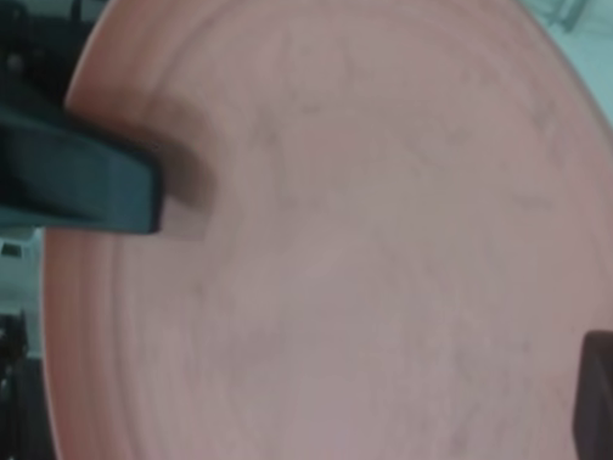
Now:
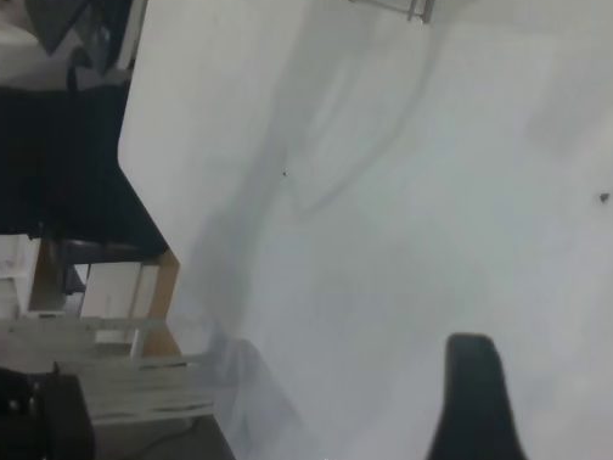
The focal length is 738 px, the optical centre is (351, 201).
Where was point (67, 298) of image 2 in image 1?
[36, 231]
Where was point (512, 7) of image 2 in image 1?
out of view
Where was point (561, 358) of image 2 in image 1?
out of view
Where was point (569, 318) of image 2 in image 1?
out of view
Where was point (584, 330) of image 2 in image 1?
out of view
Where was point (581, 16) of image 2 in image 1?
out of view
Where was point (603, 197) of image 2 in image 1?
out of view
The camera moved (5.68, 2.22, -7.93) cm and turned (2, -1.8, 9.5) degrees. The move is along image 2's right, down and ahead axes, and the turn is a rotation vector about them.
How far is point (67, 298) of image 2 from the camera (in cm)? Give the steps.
In image 1: (36, 231)
Lens distortion: small
With the camera's turn undone = (36, 231) rotated by (-2, 1.8, -9.5) degrees = (73, 305)
Parallax in y = 305 - 298 = 7 px, too small to triangulate
Depth by eye ~ 360.2 cm
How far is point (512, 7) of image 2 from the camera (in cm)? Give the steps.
In image 1: out of view, so can't triangulate
Depth by eye ~ 37.1 cm
